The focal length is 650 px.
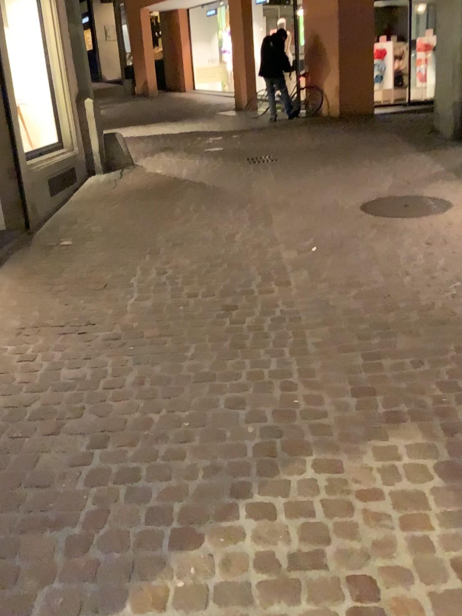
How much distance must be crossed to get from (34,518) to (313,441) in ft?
3.22

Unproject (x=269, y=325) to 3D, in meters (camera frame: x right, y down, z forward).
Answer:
(0.20, 0.09, 3.34)

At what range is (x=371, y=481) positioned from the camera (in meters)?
2.13

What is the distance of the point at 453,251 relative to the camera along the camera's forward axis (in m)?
4.13

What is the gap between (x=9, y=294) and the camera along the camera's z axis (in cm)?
397

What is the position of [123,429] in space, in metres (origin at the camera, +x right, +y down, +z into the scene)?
(-0.41, 0.47, 2.51)

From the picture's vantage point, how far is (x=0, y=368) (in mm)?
3062

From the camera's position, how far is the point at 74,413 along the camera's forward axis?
104 inches

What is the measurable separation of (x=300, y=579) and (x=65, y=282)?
281 centimetres

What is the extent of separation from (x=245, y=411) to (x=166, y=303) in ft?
4.15

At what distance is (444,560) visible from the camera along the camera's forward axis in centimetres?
179

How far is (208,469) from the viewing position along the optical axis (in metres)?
2.25

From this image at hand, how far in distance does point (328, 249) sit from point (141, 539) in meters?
2.86

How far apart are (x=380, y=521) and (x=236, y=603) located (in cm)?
52

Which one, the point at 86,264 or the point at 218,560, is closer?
the point at 218,560

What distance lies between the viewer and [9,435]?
2517 millimetres

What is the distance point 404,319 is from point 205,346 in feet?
3.31

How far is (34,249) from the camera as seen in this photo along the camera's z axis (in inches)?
192

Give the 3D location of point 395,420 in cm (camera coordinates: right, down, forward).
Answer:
(62, 42, 245)
